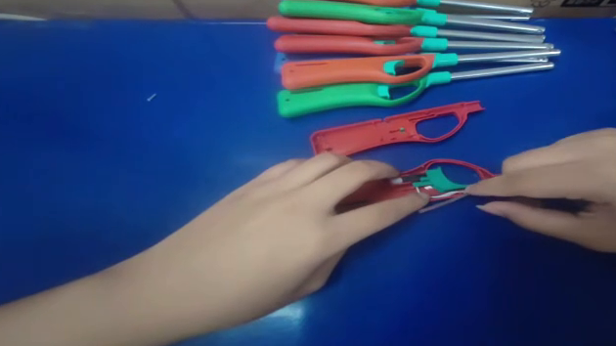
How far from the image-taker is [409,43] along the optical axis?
0.251 m

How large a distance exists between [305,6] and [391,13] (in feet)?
0.257

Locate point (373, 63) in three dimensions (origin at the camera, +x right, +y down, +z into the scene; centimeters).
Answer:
(5.3, -12.2, 24.7)

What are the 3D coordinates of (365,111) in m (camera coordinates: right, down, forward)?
(0.049, -0.069, 0.262)

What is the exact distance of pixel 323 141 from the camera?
0.255 m

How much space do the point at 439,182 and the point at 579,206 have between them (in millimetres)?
87

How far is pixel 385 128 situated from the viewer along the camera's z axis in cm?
24.9

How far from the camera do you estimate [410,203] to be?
7.72 inches

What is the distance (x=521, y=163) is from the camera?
0.160 m

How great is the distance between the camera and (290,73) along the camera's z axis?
0.827 ft

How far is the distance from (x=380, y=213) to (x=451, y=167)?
0.287ft

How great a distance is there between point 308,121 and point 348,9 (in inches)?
5.35

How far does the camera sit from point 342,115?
266mm

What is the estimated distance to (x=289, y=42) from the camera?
10.23 inches

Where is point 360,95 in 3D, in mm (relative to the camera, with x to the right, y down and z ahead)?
(43, -85, 254)

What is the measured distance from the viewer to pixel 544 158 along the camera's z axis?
0.147m

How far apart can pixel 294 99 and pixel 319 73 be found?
3.5 cm
